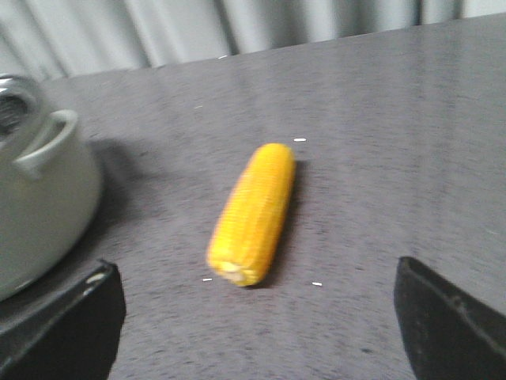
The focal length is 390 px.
Estimate the straight-line distance from the gripper tips to the pot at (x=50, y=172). Answer in cm. Tell me briefly. -> 29.8 centimetres, roughly.
